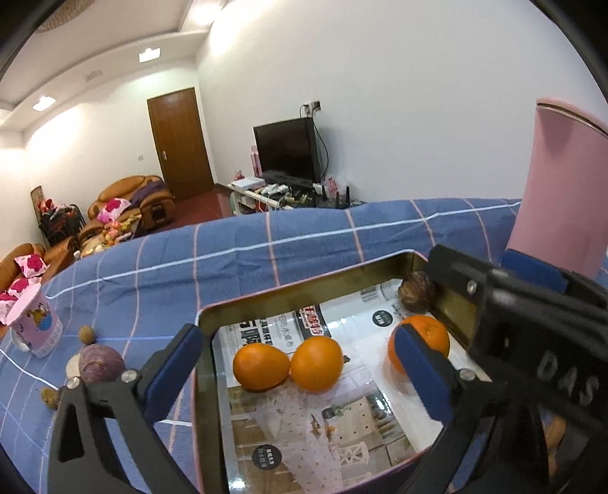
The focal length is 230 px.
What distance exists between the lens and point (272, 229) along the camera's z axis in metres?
0.250

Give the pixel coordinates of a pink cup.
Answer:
(36, 323)

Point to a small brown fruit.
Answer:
(86, 334)

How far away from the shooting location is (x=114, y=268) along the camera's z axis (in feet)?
0.825

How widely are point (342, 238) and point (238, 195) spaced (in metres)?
2.087

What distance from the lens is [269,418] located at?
0.434 feet

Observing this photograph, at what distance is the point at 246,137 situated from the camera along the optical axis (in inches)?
91.76

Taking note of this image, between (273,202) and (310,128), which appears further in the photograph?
(273,202)

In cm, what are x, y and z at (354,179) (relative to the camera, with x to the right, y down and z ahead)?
(35.3, -49.5, 134.5)

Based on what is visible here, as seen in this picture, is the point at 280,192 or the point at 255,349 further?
the point at 280,192

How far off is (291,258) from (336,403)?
146 millimetres

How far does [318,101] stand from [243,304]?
1.550 metres

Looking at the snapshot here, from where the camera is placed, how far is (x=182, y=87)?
9.503 feet

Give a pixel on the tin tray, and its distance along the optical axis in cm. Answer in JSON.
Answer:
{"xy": [304, 291], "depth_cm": 19.3}

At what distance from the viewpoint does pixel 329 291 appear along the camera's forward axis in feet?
0.663

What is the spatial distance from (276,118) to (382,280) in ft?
6.500

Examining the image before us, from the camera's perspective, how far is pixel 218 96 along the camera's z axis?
2.548m

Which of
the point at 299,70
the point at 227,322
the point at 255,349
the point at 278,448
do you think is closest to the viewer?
the point at 278,448

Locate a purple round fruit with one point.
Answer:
(101,363)

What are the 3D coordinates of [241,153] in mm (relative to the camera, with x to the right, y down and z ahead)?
(-684, -1310, 2605)

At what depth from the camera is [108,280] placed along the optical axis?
0.247 metres

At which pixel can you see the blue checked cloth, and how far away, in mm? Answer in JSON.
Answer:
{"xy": [304, 236], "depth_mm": 243}
